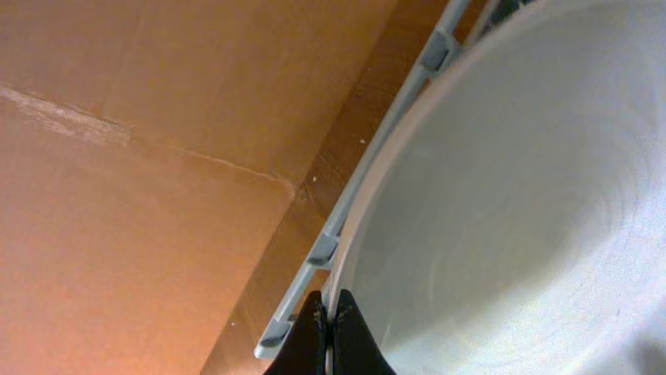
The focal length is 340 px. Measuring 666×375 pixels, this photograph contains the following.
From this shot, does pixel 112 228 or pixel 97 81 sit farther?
pixel 112 228

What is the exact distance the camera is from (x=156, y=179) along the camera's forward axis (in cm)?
36.2

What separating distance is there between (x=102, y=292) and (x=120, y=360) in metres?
0.13

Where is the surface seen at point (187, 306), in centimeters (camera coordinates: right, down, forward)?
(-20.6, 16.7, 47.4)

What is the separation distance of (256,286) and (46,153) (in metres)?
0.29

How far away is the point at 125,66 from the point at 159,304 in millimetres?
307

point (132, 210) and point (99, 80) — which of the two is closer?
point (99, 80)

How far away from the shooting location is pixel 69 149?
31.6 cm

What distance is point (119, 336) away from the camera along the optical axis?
1.459ft

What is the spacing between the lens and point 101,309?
414 millimetres

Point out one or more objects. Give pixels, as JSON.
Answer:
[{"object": "pale grey plate", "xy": [520, 208]}, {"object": "dishwasher rack", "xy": [393, 113]}]

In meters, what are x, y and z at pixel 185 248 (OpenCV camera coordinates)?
(-0.186, 0.075, 0.422)

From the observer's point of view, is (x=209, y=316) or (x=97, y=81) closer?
(x=97, y=81)

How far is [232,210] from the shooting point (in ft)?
1.39

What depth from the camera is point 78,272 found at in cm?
37.8

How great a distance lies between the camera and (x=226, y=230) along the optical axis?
0.43m

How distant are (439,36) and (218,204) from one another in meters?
0.30

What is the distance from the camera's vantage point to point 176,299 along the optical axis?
0.46 meters
